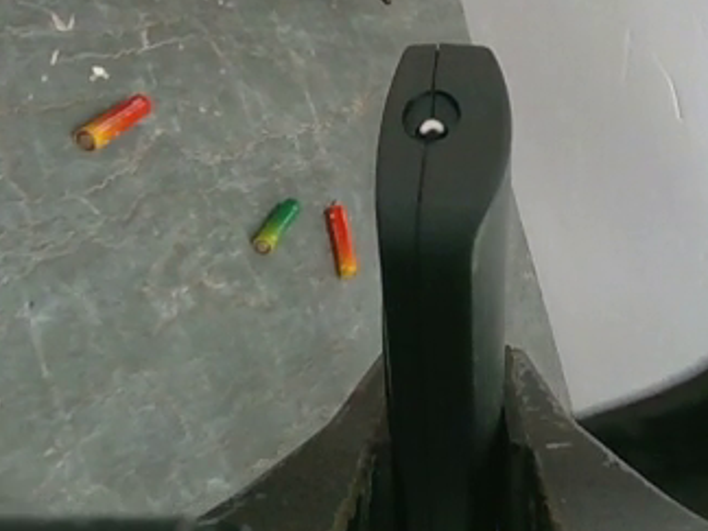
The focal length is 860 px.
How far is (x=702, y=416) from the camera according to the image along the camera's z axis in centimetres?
28.3

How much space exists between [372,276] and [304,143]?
92 mm

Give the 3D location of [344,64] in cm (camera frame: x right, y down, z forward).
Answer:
(-0.6, -13.7, 58.7)

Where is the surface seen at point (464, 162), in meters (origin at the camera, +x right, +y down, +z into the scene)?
(0.011, -0.010, 0.085)

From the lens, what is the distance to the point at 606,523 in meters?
0.080

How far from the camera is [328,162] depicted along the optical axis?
0.533 m

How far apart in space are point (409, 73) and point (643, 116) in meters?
0.751

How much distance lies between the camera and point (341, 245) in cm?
50.7

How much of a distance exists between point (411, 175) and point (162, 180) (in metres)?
0.334

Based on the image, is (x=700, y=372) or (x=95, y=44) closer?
(x=700, y=372)

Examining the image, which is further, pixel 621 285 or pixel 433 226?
pixel 621 285

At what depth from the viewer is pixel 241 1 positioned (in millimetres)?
500

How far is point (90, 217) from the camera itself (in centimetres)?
36.2

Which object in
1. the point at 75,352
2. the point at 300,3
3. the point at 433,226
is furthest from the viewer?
the point at 300,3

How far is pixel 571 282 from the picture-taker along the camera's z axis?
823 mm

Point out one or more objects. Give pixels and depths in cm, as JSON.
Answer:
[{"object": "remote control", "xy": [442, 302], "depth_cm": 8.5}, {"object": "batteries", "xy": [116, 123], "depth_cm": 37.5}]

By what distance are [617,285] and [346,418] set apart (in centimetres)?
73.4

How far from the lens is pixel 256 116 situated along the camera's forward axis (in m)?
0.481
